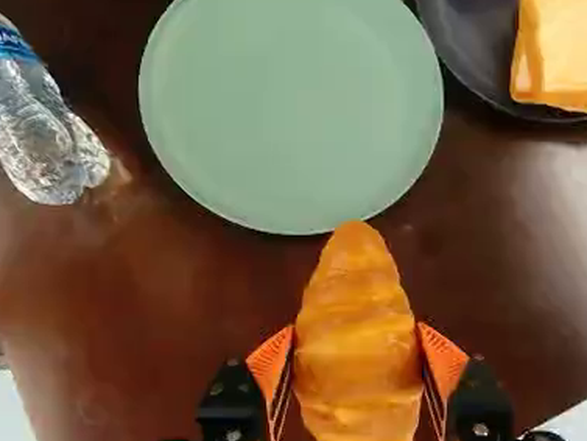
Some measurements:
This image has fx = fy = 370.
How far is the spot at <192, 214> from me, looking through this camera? 13.3 inches
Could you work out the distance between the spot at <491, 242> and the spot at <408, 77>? 6.5 inches
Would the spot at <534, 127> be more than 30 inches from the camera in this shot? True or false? False
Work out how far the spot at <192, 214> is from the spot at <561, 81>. 12.9 inches
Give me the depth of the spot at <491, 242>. 12.2 inches
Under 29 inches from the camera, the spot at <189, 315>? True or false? True
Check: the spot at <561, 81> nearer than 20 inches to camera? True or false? True
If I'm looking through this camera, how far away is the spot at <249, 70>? 14.3 inches
